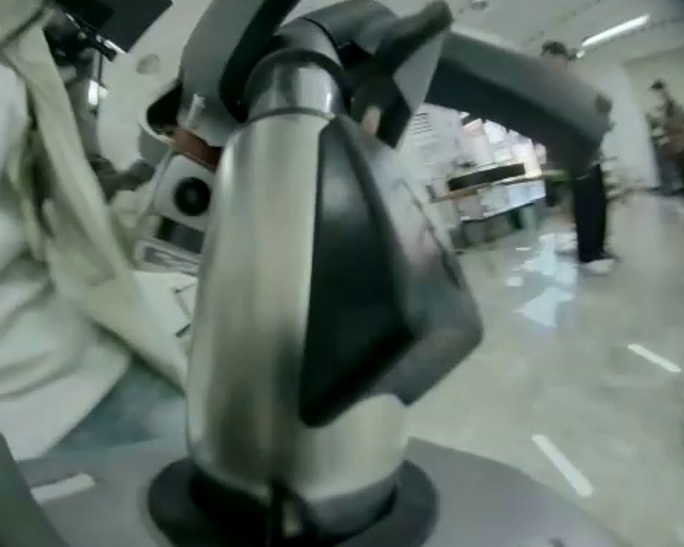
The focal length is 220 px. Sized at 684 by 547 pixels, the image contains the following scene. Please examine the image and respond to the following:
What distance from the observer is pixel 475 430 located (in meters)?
0.62

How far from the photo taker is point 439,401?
0.80 meters

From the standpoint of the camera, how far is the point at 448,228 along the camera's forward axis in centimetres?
274.8

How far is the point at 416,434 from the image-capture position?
2.242 ft

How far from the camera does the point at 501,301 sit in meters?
1.36
